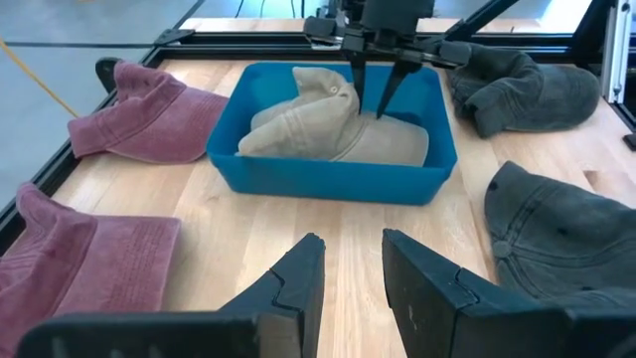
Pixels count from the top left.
### Which half of the photo could be discarded by mistake without losing the hat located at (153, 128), left or right?
Right

### If this photo were cropped to just its left half, would most of the hat survive the crop?
Yes

